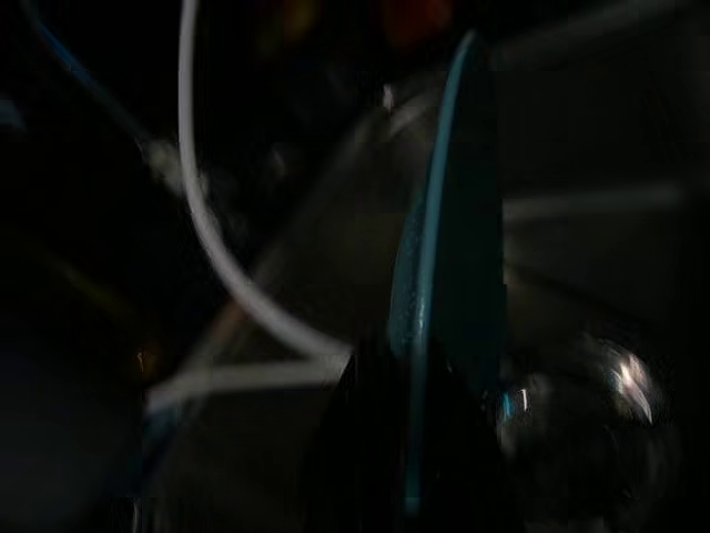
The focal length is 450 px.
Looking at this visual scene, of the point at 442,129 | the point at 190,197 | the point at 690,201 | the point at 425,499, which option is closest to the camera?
the point at 425,499

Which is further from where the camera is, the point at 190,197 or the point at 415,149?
the point at 415,149

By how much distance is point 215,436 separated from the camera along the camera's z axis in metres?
0.351

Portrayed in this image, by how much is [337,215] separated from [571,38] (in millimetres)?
257

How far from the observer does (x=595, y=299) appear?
0.420 m

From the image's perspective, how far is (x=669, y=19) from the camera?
1.094 ft

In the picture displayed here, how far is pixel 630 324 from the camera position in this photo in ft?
1.277

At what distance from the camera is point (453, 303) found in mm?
104

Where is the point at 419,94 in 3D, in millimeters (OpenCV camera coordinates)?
(65, -181, 475)

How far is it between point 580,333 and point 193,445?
1.125 feet

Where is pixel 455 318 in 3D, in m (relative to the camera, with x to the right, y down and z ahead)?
(0.023, 0.012, 0.106)

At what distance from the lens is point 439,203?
98 mm

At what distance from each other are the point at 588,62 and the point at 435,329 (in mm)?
396

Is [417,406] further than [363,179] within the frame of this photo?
No

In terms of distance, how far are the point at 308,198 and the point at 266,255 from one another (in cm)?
7.4

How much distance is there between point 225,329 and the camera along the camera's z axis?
390mm

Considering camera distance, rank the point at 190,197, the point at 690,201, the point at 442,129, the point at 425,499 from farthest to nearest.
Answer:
1. the point at 690,201
2. the point at 190,197
3. the point at 442,129
4. the point at 425,499

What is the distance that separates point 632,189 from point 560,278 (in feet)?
0.384

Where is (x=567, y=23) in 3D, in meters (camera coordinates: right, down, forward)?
(0.175, -0.204, 0.375)

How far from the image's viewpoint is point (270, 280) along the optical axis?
1.301ft

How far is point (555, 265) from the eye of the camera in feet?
1.526

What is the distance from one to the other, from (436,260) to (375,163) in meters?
0.397

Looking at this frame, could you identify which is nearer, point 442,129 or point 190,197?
point 442,129
